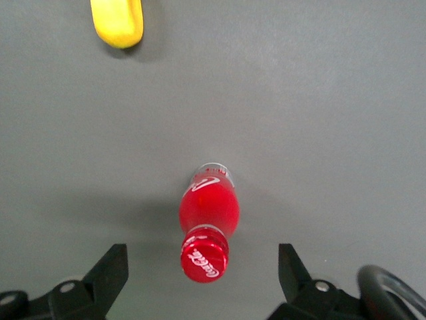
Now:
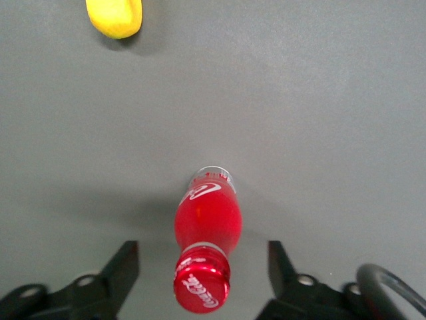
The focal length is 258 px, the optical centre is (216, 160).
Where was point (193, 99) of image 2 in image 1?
[192, 101]
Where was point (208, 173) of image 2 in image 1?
[207, 169]
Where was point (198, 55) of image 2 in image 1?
[196, 61]
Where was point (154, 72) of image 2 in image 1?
[156, 77]
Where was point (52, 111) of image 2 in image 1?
[61, 116]
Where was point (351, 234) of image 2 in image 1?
[343, 223]
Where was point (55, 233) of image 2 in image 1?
[67, 230]
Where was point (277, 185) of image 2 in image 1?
[272, 179]
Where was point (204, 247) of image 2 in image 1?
[205, 227]
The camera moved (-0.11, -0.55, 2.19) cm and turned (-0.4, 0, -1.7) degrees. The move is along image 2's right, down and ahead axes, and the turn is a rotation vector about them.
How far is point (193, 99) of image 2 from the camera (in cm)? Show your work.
Same point in image 1: (192, 101)
Lens distortion: small
With the camera's turn undone = (192, 101) rotated by (0.4, 0, 1.7) degrees = (194, 98)
Parallax in x = 194 - 193 = 1 px, too small to triangulate
Depth by eye ≈ 28.2 cm
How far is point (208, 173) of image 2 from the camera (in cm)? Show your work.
Same point in image 1: (207, 169)
Lens distortion: small
With the camera's turn undone = (207, 169) rotated by (0.4, 0, 1.7) degrees = (207, 167)
Parallax in y = 167 - 173 = -6 px, too small to triangulate
Depth by eye ≈ 27.4 cm
